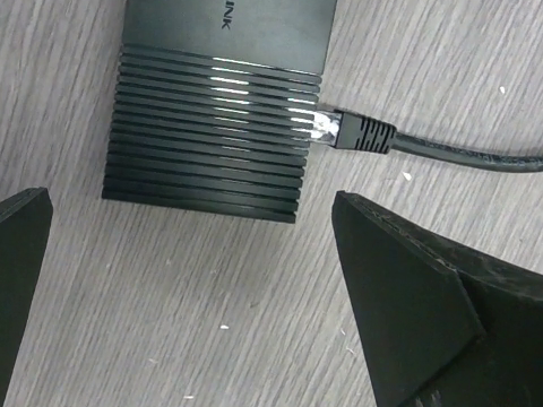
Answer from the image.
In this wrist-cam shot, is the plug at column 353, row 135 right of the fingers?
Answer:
Yes.
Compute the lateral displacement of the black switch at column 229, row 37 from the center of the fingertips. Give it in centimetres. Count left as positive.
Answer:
-1.3
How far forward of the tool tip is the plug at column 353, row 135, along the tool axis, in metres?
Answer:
0.029
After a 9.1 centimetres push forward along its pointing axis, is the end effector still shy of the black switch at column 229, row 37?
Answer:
No.
